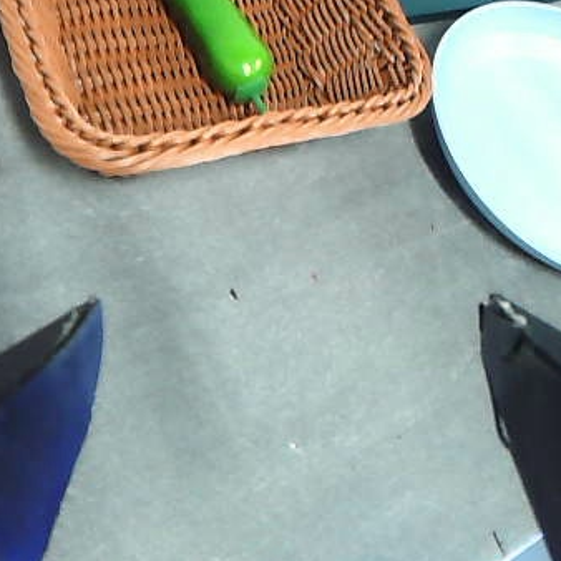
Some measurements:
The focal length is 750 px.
Q: If you ran np.flipud on the photo, which side would the brown wicker basket near (374, 80) appear on, right or left?
A: Right.
Q: Which side of the image has the brown wicker basket near (374, 80) in it, left or right?
A: Right.
